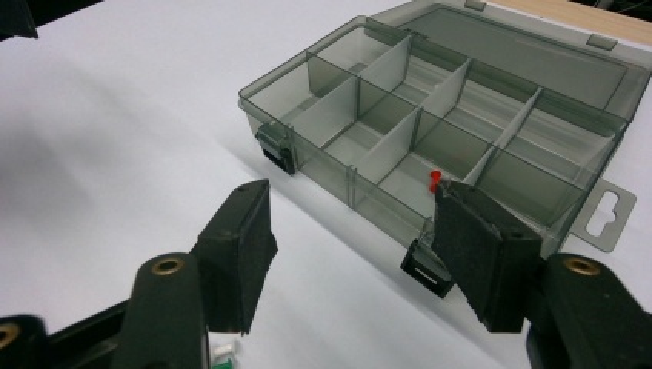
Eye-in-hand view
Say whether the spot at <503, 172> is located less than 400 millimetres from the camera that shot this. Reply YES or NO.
YES
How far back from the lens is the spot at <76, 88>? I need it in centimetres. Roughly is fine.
Maybe 30 centimetres.
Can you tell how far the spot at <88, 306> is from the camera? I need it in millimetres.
The spot at <88, 306> sits about 181 millimetres away.
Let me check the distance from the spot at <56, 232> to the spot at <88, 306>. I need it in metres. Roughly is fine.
Straight line: 0.06 metres.
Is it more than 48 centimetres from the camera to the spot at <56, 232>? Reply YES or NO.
NO
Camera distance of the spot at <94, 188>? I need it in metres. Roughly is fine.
The depth is 0.23 metres.
